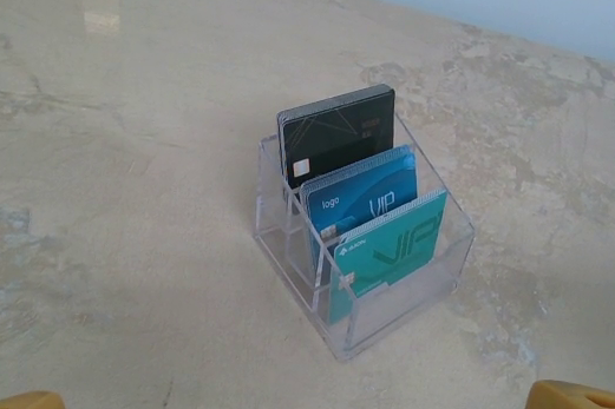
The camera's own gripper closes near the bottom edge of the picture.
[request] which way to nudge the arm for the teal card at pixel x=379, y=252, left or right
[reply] right
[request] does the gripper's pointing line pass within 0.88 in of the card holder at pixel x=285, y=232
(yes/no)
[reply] no
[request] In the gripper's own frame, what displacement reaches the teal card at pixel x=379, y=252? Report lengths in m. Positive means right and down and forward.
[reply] 0.051, 0.050, 0.163
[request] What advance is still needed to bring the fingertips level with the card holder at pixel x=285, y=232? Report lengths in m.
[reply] 0.169
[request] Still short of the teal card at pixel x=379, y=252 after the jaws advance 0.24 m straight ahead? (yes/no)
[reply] no
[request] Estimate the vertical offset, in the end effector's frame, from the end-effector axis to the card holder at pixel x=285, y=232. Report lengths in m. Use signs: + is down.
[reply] 0.041
